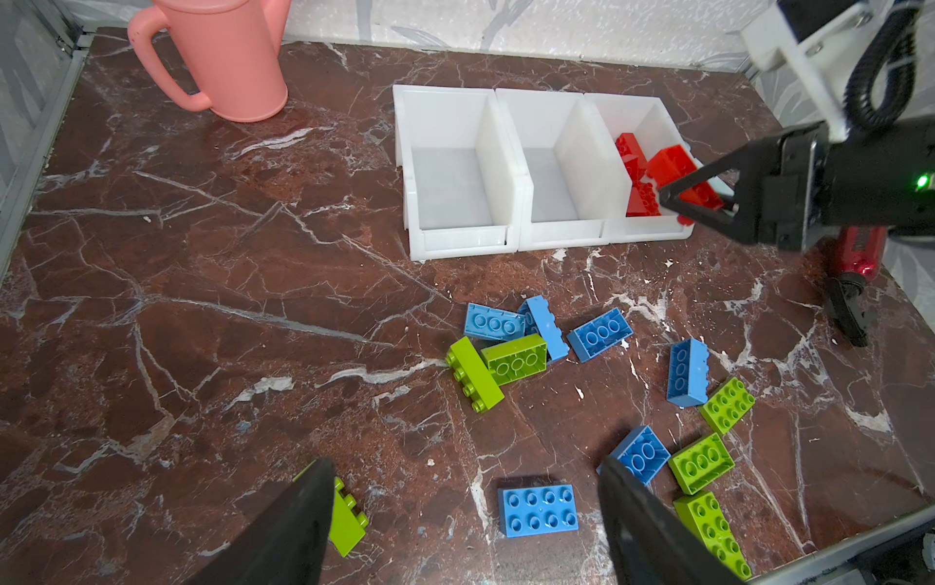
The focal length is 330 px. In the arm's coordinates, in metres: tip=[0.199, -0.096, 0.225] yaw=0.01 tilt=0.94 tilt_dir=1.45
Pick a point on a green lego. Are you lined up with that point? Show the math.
Green lego: pixel (472, 374)
Spot straight below the gripper: (418, 471)
Gap right in the picture ≈ 0.044 m
Gap up in the picture ≈ 0.074 m
Picture right, in the arm's axes = (cos(yaw), sin(yaw)) = (cos(0.01), sin(0.01)) = (1.000, 0.010)
Picture up, in the arm's axes = (-sin(yaw), cos(yaw)) = (-0.010, 1.000)
Move = gap right × picture right + gap up × picture up = 0.044 × (1.000, 0.010) + 0.074 × (-0.010, 1.000) = (0.043, 0.074) m
Goal = tip + move = (0.199, -0.096) + (0.043, 0.074) = (0.242, -0.022) m
Distance to move = √(0.043² + 0.074²) = 0.086 m
Lined up (within 0.02 m)? 0.086 ≥ 0.02, so no
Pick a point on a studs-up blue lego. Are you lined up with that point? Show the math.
Studs-up blue lego: pixel (537, 510)
Spot straight below the gripper: (418, 471)
Gap right in the picture ≈ 0.101 m
Gap up in the picture ≈ -0.029 m
Picture right, in the arm's axes = (cos(yaw), sin(yaw)) = (cos(0.01), sin(0.01)) = (1.000, 0.010)
Picture up, in the arm's axes = (-sin(yaw), cos(yaw)) = (-0.010, 1.000)
Move = gap right × picture right + gap up × picture up = 0.101 × (1.000, 0.010) + (-0.029) × (-0.010, 1.000) = (0.101, -0.028) m
Goal = tip + move = (0.199, -0.096) + (0.101, -0.028) = (0.300, -0.124) m
Distance to move = √(0.101² + (-0.028)²) = 0.105 m
Lined up (within 0.02 m)? 0.105 ≥ 0.02, so no
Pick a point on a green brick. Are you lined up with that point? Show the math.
Green brick: pixel (702, 461)
Spot straight below the gripper: (418, 471)
Gap right in the picture ≈ 0.286 m
Gap up in the picture ≈ 0.004 m
Picture right, in the arm's axes = (cos(yaw), sin(yaw)) = (cos(0.01), sin(0.01)) = (1.000, 0.010)
Picture up, in the arm's axes = (-sin(yaw), cos(yaw)) = (-0.010, 1.000)
Move = gap right × picture right + gap up × picture up = 0.286 × (1.000, 0.010) + 0.004 × (-0.010, 1.000) = (0.286, 0.007) m
Goal = tip + move = (0.199, -0.096) + (0.286, 0.007) = (0.485, -0.089) m
Distance to move = √(0.286² + 0.007²) = 0.286 m
Lined up (within 0.02 m)? 0.286 ≥ 0.02, so no
